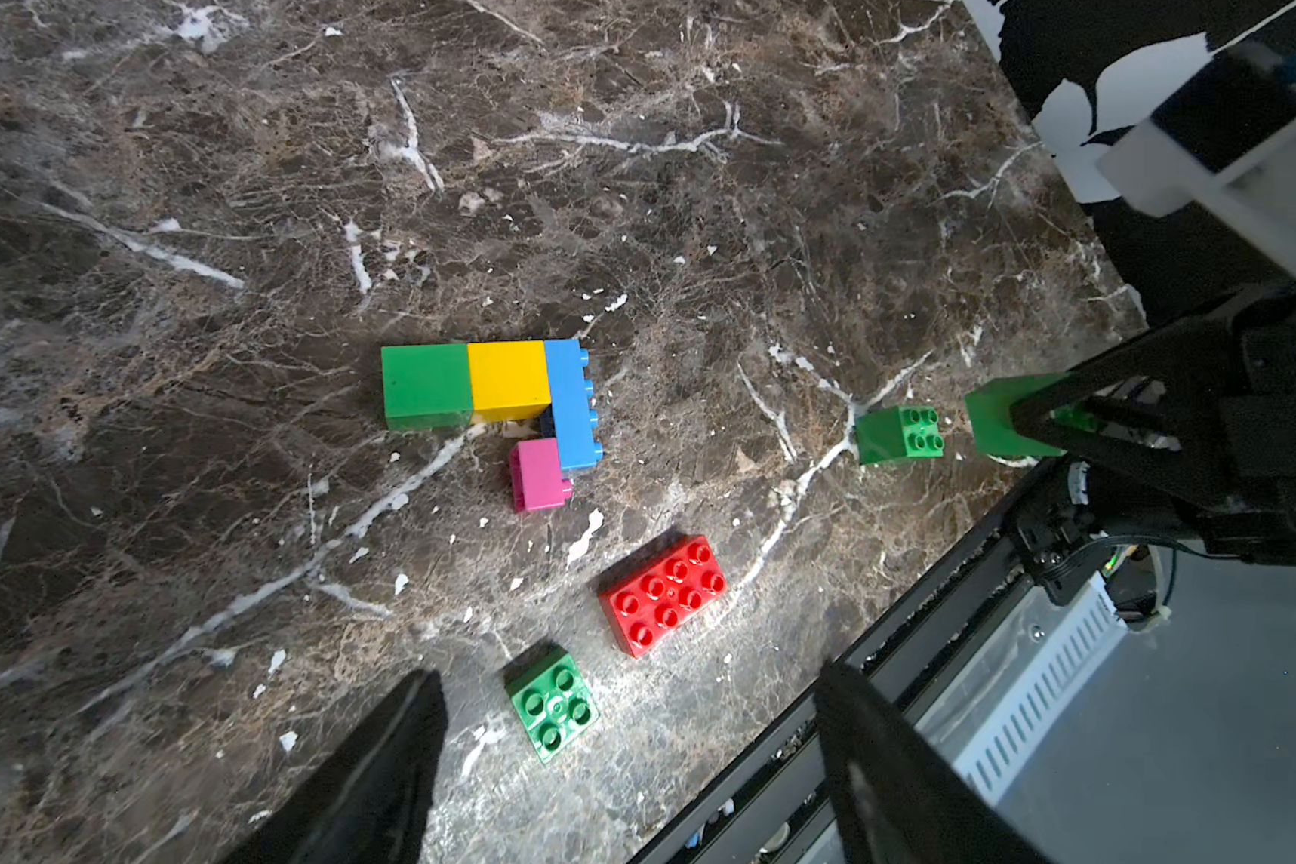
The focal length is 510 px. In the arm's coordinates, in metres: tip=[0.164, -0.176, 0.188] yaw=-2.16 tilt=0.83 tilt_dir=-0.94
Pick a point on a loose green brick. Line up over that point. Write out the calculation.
Loose green brick: at (554, 705)
Where the gripper would land: (497, 612)
Gap right in the picture ≈ 0.025 m
Gap up in the picture ≈ -0.037 m
Picture right, in the arm's axes = (cos(yaw), sin(yaw)) = (cos(-2.16), sin(-2.16)) = (-0.556, -0.831)
Picture up, in the arm's axes = (-sin(yaw), cos(yaw)) = (0.831, -0.556)
Move = gap right * picture right + gap up * picture up = 0.025 * (-0.556, -0.831) + (-0.037) * (0.831, -0.556) = (-0.045, 0.000) m
Target = tip + move = (0.164, -0.176) + (-0.045, 0.000) = (0.119, -0.176) m
Distance to move = sqrt((-0.045)^2 + 0.000^2) = 0.045 m
Lined up to begin with (within 0.02 m)? 0.045 >= 0.02, so no
